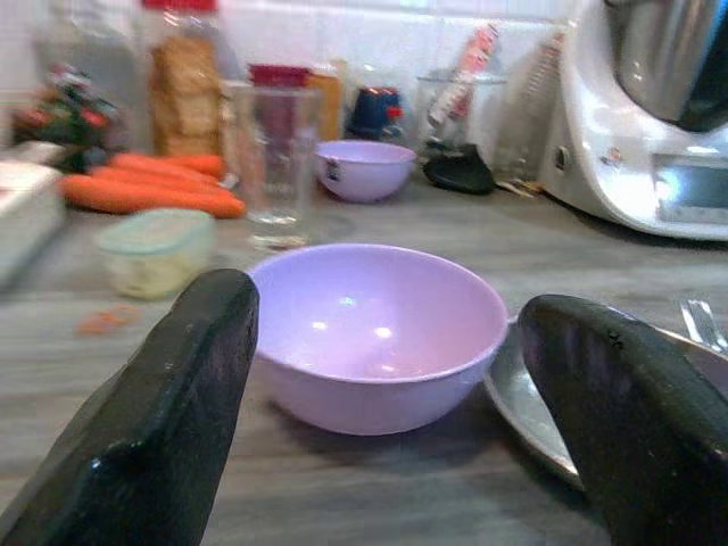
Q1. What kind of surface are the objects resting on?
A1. They are resting on a greyish countertop with a streaky, wood-like pattern.

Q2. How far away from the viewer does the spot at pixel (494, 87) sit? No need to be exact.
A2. 69 cm

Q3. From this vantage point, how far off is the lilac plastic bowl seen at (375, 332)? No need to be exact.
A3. 30 cm

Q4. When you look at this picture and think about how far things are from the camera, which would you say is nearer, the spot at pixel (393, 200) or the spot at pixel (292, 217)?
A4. The spot at pixel (292, 217)

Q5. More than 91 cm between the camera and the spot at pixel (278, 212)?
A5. No

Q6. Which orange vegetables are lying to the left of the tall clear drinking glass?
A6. Carrots

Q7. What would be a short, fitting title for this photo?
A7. Robot gripper in a kitchen

